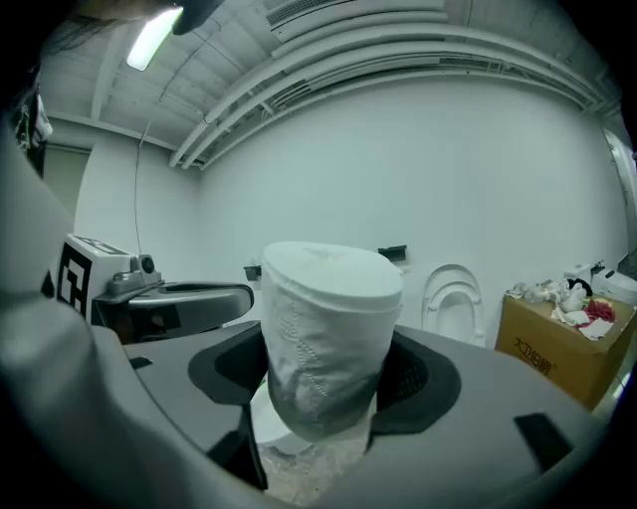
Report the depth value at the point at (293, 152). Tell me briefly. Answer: 1.177 m or so.
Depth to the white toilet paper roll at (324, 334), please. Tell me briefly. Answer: Somewhere near 0.054 m.
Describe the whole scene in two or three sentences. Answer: A wide-angle view shows a gripper in a white-walled room with exposed pipes and a bright light along the ceiling, with a white paper roll between its jaws. An upright white toilet seat or lid is visible beyond it, and a cardboard box with crumpled cloths or tissues on top stands to the right. On the left is a white block with a black-and-white square marker, next to a grey device.
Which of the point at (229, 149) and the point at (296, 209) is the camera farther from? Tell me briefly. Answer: I think the point at (229, 149).
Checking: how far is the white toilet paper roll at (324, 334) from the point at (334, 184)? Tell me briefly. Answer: Just about 1.141 m.
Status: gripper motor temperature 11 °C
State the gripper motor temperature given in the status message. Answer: The gripper motor temperature is 11 °C.
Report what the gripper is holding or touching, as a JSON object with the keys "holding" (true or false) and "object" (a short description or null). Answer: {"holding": true, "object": "white paper roll"}
